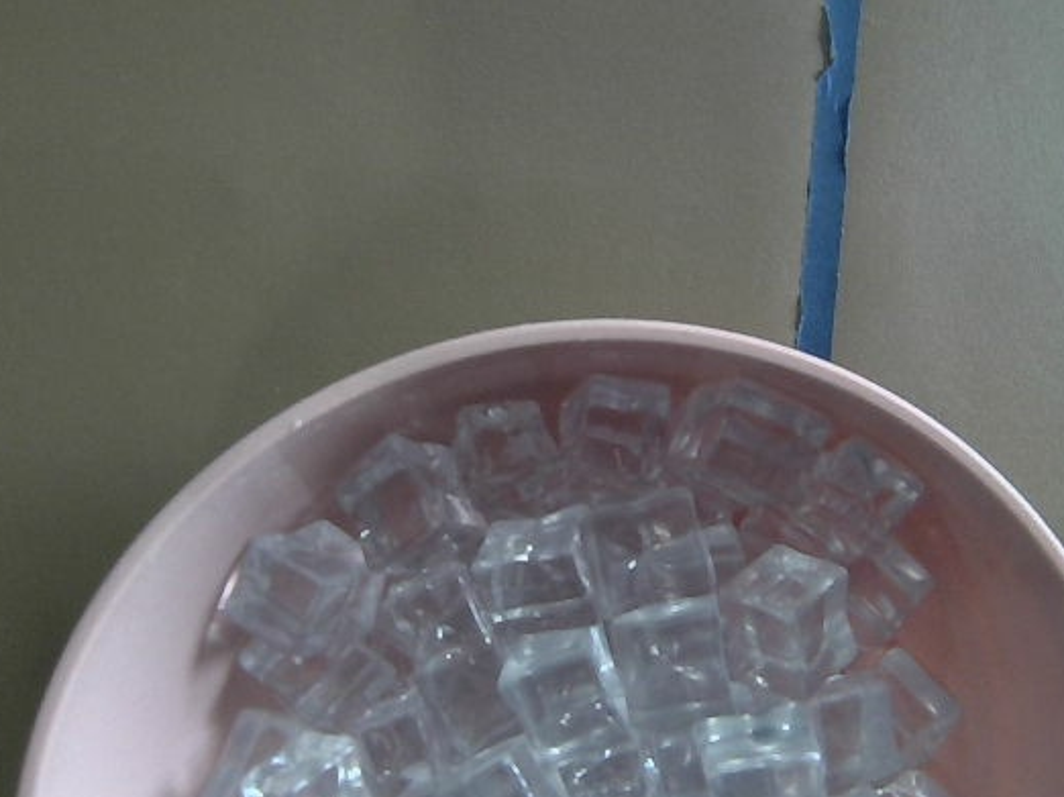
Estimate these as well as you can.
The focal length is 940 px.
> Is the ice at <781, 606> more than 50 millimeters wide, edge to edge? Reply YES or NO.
NO
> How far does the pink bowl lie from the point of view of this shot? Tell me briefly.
Around 194 millimeters.
